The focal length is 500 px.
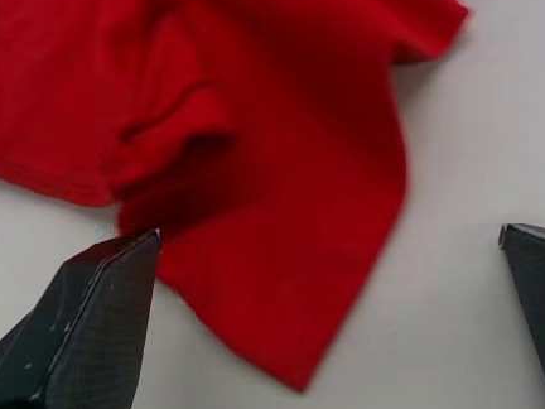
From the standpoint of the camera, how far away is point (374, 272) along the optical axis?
0.337ft

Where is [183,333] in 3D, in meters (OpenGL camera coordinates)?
(-0.019, -0.028, -0.109)

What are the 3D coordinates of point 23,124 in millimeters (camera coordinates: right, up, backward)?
(-72, 23, -143)

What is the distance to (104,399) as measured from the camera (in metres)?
0.070

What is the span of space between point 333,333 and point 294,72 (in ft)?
0.188

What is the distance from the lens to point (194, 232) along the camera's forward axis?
0.361 ft

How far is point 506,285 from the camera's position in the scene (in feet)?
0.323

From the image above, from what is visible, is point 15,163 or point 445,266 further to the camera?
point 15,163

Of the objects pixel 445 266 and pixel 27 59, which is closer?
pixel 445 266

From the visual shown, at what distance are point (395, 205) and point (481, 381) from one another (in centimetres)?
3.8

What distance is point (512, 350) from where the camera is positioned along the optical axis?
0.308ft

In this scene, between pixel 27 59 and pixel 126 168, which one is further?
pixel 27 59

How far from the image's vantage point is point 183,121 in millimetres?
108

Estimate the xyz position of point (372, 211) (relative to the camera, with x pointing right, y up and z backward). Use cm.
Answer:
(2.1, -0.1, -10.5)

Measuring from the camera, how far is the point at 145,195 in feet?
0.364

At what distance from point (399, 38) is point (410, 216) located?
0.120ft

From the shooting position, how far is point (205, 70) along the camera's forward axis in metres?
0.116

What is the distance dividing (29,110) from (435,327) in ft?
0.408

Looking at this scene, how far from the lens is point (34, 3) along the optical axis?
0.545ft

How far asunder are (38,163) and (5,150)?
1.4 centimetres
